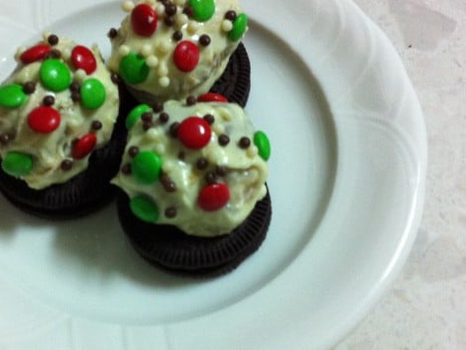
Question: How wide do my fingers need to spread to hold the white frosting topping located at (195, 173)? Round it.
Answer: 4 centimeters.

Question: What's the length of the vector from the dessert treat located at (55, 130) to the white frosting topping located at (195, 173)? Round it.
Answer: 4 centimeters.

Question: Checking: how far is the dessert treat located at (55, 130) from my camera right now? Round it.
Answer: 29 centimeters.

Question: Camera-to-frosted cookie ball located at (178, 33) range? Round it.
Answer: 30 centimeters.

